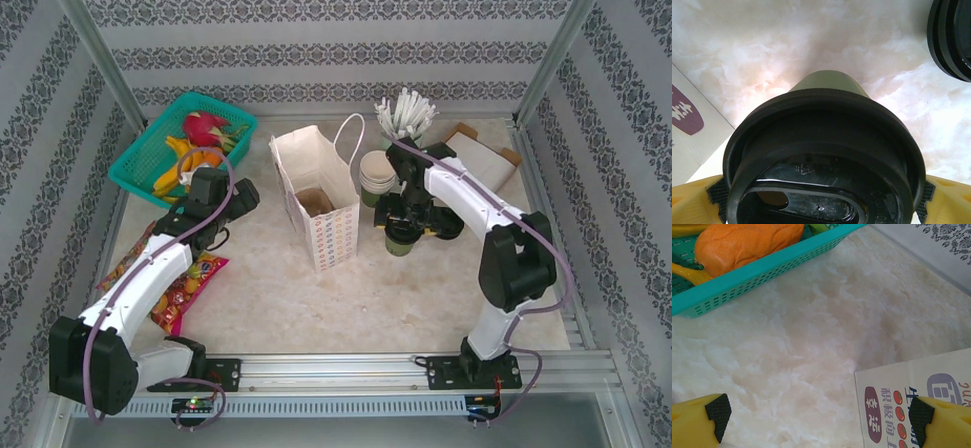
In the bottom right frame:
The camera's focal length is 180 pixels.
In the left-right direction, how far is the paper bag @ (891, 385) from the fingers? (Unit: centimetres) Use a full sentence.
The left/right gap between the gripper fingers and the paper bag @ (891, 385) measures 8.3 centimetres right.

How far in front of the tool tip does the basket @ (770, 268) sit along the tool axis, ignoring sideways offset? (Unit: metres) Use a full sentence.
The approach-axis offset between the TCP and the basket @ (770, 268) is 0.118 metres.

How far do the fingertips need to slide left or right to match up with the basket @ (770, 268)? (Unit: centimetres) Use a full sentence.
For the fingers to line up with the basket @ (770, 268), the hand should shift 4.8 centimetres left.

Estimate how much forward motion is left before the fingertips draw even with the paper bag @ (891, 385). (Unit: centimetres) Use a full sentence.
Measured along the approach axis, the fingertips are short of the paper bag @ (891, 385) by 9.7 centimetres.

